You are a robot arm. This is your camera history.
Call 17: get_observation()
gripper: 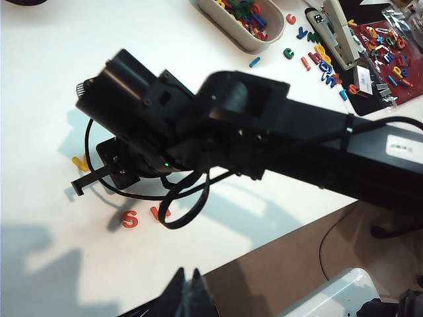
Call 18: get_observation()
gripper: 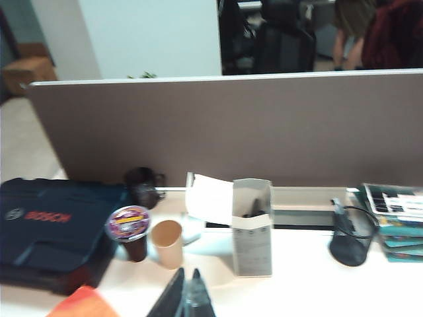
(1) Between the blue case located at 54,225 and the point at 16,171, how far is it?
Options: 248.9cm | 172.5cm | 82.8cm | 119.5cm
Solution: 172.5cm
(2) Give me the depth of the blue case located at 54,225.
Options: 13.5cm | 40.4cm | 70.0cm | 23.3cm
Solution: 70.0cm
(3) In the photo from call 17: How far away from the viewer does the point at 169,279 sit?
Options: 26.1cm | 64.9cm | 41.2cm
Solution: 41.2cm
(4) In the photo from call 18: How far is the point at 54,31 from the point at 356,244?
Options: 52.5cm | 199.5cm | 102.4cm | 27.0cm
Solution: 199.5cm
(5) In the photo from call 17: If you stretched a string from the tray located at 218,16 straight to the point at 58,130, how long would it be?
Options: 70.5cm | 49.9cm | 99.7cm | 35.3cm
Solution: 35.3cm
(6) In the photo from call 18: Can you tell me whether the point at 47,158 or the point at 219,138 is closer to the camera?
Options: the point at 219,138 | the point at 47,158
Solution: the point at 219,138
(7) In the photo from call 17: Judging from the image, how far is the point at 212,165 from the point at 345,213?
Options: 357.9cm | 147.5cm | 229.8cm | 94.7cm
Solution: 147.5cm
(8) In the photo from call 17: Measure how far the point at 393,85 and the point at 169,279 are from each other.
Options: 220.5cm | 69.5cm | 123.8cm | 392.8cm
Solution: 69.5cm
